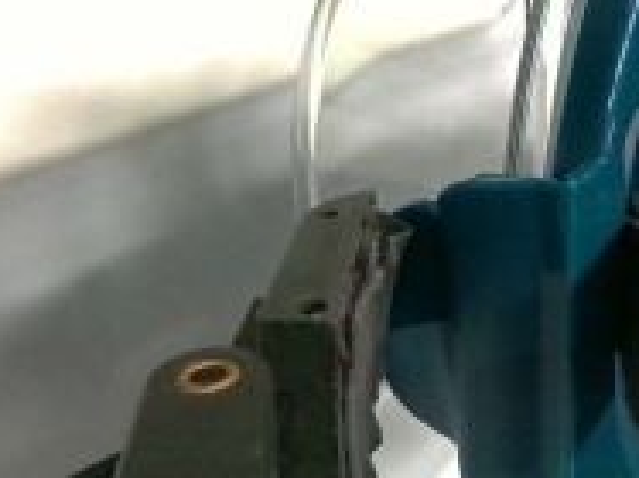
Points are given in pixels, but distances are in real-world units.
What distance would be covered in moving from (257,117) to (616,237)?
0.617 ft

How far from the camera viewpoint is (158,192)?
9.07 inches

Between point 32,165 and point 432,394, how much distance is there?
0.436 feet

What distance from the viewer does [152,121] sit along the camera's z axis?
229mm

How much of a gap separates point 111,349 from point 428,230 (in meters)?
0.124

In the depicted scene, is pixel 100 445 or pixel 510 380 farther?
pixel 100 445

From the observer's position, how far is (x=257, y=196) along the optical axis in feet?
0.813

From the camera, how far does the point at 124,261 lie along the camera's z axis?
21.4 centimetres

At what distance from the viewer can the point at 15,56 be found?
0.215 metres

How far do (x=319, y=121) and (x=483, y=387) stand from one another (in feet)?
0.238

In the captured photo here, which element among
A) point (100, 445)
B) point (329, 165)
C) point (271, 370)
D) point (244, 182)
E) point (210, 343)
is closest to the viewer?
point (271, 370)

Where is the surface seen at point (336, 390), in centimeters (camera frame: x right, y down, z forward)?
(0.2, 1.5, 7.4)

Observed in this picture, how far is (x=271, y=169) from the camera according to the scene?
256 mm

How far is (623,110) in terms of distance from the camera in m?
0.088

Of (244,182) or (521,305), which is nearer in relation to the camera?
(521,305)

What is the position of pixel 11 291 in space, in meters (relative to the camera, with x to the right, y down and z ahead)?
(-0.074, 0.013, 0.196)

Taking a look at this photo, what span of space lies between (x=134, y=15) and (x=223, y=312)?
0.326ft

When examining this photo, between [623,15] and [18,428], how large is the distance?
15.8 centimetres

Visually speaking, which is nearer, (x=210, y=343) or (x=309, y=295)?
(x=309, y=295)

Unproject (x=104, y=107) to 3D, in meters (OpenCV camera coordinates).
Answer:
(-0.060, -0.037, 0.222)

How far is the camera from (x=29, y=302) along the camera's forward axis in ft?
0.646

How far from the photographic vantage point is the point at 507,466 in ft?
0.319

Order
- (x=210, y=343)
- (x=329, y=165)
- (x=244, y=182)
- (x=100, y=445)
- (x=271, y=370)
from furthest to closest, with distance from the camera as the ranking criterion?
1. (x=244, y=182)
2. (x=210, y=343)
3. (x=100, y=445)
4. (x=329, y=165)
5. (x=271, y=370)
